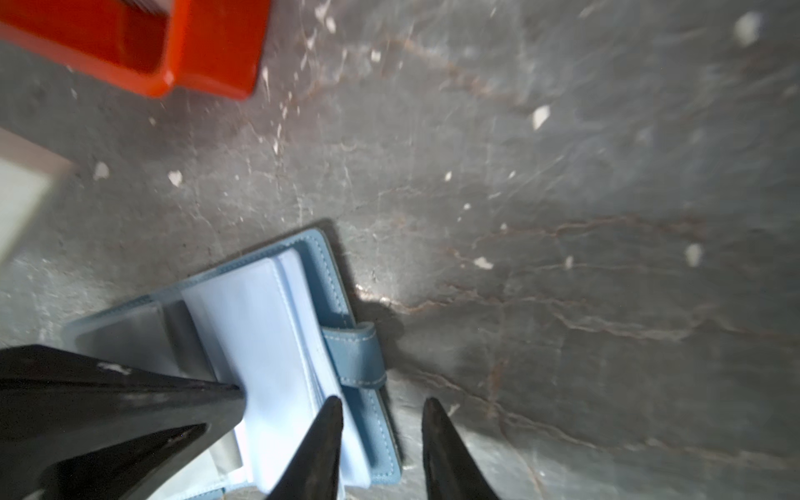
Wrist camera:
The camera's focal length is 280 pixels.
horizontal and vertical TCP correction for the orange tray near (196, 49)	0.053 metres to the left, then 0.100 metres up.
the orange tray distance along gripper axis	0.037 metres.
